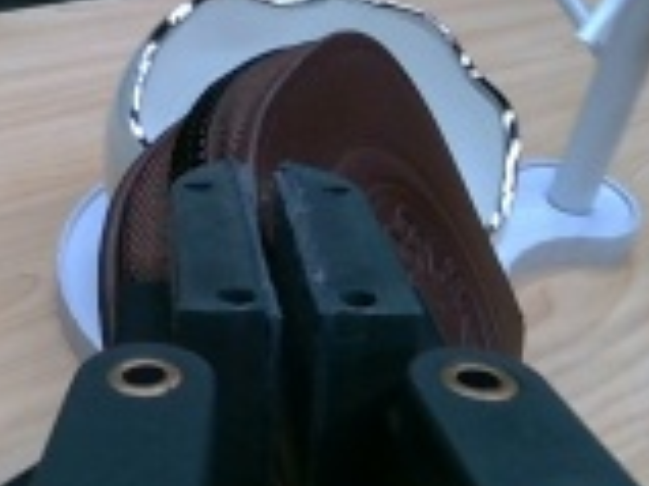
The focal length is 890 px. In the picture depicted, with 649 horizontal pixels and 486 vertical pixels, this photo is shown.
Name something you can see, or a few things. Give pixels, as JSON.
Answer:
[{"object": "pouch", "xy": [389, 132]}]

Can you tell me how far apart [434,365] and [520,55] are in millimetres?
516

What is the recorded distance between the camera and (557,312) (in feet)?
1.22

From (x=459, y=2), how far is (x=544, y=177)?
243mm

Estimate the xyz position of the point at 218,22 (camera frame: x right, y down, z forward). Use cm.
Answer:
(-3.5, -7.1, 28.2)

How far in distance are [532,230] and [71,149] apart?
0.678 ft

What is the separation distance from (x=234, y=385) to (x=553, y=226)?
32.9 centimetres

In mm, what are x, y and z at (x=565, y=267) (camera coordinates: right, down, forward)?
(98, 10, 395)

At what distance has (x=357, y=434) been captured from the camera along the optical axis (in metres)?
0.08

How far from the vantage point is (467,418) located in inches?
2.79

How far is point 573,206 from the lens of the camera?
1.327 feet

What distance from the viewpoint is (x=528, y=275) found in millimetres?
386

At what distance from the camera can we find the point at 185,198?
4.03 inches

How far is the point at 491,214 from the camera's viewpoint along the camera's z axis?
0.29 m

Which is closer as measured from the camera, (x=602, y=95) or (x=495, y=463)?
(x=495, y=463)

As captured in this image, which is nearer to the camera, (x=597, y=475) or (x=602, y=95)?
(x=597, y=475)

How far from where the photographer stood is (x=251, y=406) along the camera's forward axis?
0.267 feet
